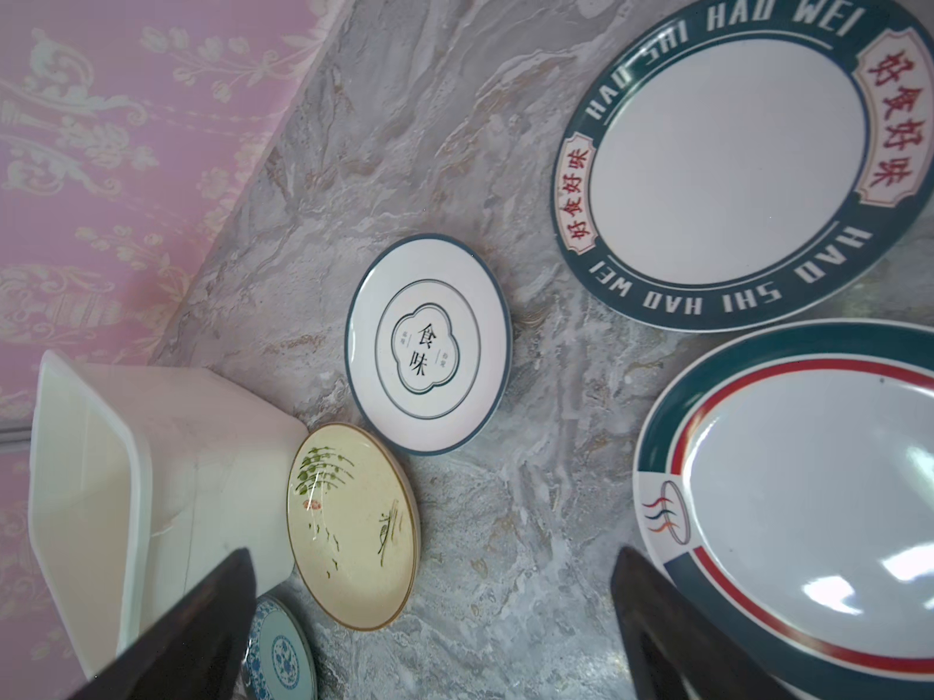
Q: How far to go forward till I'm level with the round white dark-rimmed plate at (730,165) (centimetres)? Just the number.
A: 19.1
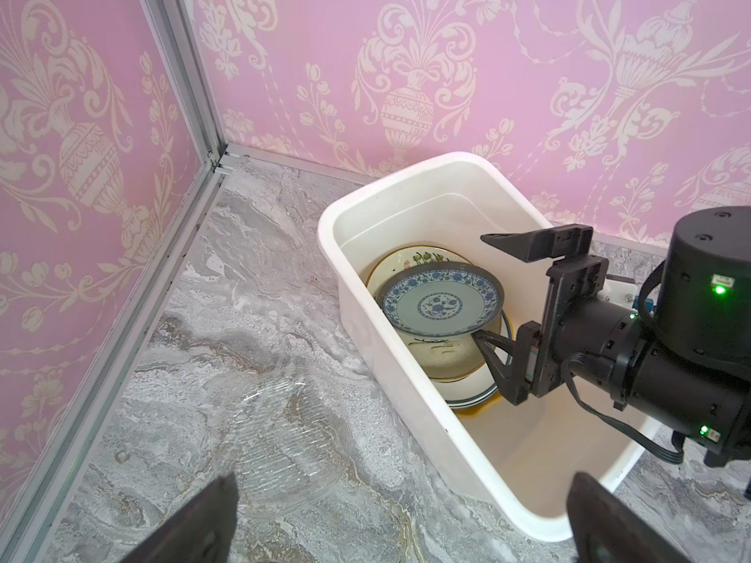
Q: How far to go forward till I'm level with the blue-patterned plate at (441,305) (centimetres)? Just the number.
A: 33.1
